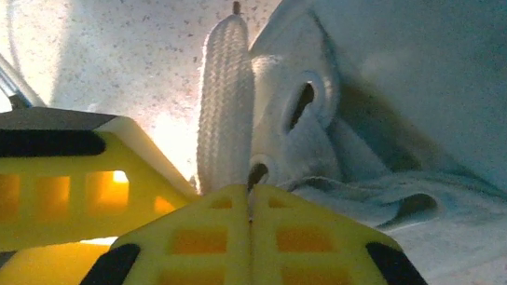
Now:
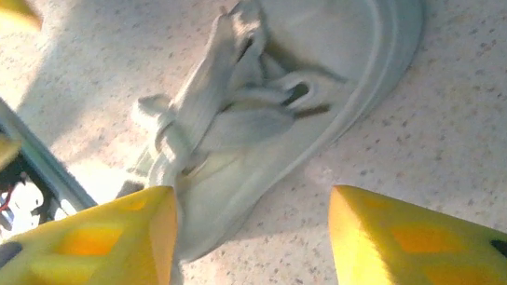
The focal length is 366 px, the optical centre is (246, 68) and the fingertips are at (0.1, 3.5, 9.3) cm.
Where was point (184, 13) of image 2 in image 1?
[204, 2]
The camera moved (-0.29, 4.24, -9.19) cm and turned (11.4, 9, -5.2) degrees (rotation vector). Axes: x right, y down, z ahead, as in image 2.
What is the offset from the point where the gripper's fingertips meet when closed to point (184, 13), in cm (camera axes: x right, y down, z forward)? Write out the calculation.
Match in image 1: (204, 2)
Lens distortion: small
With the camera's turn undone = (204, 2) rotated by (-11.4, -9, 5.2) degrees = (148, 69)
Parallax in y = 69 - 13 = 56 px
Pixels from centre = 69 - 68 = 1 px
Depth = (focal length * move down - pixels from centre * move ahead) / parallax = (366 * 4.24 - 1 * (-9.19)) / 56 = (1551.84 - (-9.19)) / 56 = 1561.03 / 56 = 27.9 cm
Right of the camera = (x - centre x) * depth / focal length = (184 - 246) * 27.9 / 366 = -4.7 cm
Down from the camera = (y - centre y) * depth / focal length = (13 - 68) * 27.9 / 366 = -4.2 cm
Offset = (right, down, depth) - fingertips = (-4.7, -4.2, 27.9) - (0.1, 3.5, 9.3) = (-4.8, -7.7, 18.6) cm
Between the fingers? no
